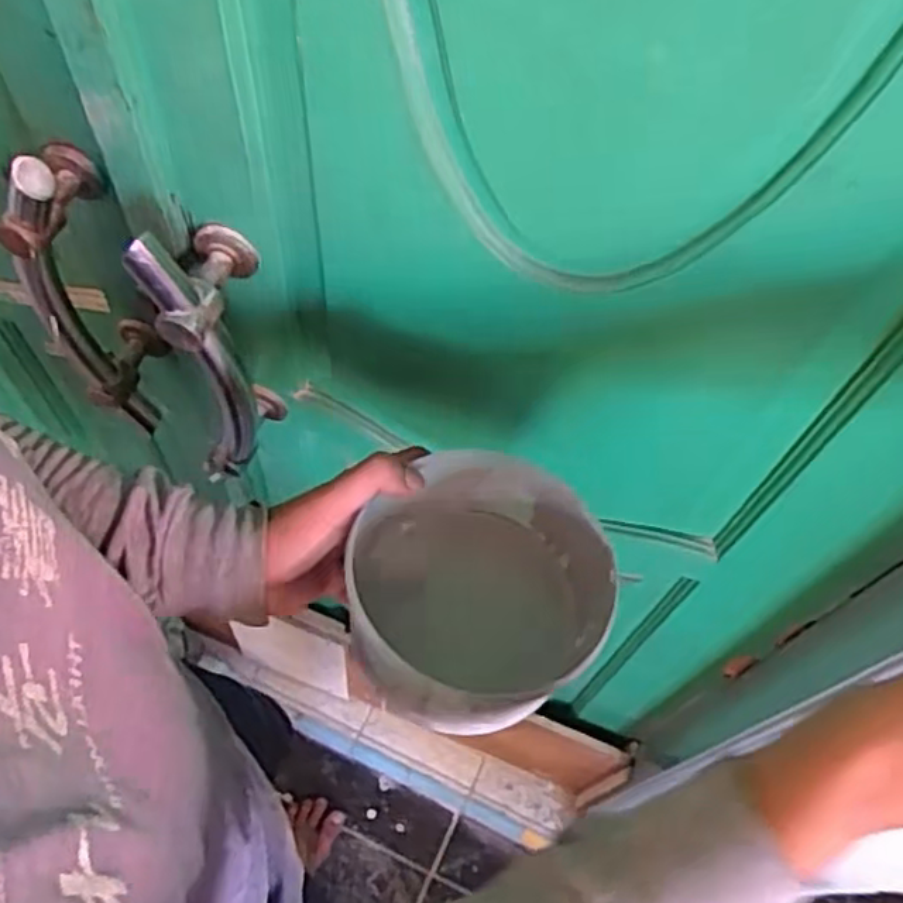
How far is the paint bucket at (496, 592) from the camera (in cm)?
52.2
